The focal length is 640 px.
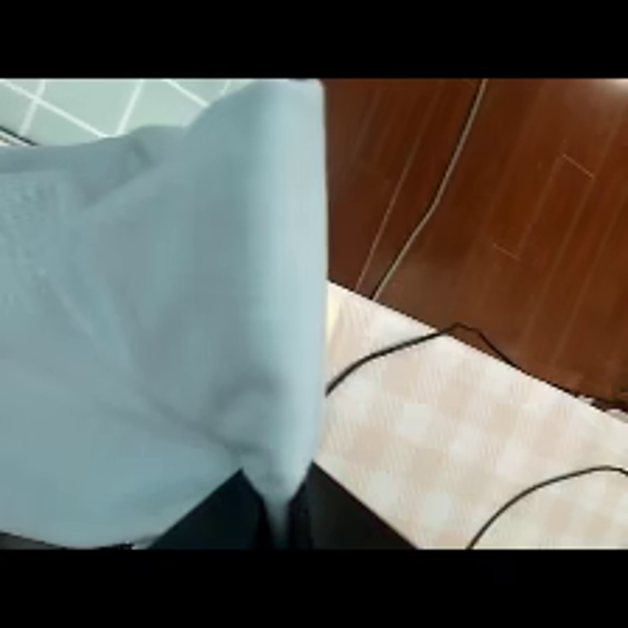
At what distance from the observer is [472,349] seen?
24.87 inches

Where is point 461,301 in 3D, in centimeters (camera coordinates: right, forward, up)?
(55.6, 189.4, 14.0)

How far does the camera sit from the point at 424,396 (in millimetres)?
605

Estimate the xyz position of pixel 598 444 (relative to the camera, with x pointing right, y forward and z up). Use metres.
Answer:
(0.373, 0.739, -0.109)

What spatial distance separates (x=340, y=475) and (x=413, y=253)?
1320 millimetres

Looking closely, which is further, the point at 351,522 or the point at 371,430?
the point at 371,430

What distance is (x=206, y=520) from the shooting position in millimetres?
143

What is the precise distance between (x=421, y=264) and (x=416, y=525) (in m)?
1.285

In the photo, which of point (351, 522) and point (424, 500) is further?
point (424, 500)

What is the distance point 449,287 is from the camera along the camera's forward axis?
6.127ft

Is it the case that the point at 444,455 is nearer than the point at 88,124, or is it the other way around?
the point at 88,124

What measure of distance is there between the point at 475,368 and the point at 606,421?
0.225m

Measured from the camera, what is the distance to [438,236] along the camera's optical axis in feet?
5.977

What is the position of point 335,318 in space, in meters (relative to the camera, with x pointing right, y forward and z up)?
(0.053, 0.543, 0.026)

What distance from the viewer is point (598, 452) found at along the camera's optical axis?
741mm

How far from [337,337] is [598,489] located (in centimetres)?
42.1

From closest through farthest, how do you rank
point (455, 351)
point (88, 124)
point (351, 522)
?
point (351, 522) < point (88, 124) < point (455, 351)

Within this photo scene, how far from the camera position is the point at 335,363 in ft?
1.806

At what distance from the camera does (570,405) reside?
70.6cm

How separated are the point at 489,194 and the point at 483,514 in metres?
1.425

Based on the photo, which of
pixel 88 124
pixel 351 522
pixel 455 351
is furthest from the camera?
pixel 455 351

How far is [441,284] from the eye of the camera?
6.080ft

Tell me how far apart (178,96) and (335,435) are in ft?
0.995
